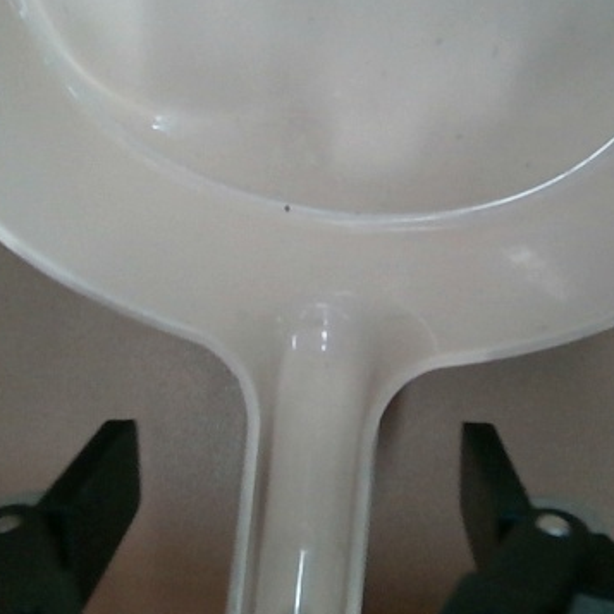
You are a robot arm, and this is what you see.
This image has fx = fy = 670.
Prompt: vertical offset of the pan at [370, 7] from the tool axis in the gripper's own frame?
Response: up 4.7 inches

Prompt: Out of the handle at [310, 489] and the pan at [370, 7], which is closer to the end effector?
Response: handle

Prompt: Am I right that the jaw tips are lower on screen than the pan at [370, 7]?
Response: yes

